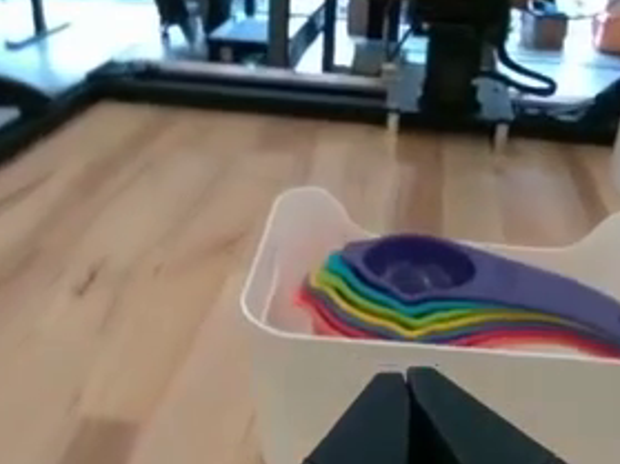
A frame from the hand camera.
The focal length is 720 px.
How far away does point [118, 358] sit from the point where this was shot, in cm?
39.0 cm

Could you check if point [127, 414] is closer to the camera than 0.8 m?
Yes

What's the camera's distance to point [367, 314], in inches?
12.5 in

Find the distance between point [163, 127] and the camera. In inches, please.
30.4 in

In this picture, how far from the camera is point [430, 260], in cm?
34.4 cm

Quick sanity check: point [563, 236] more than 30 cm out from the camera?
Yes

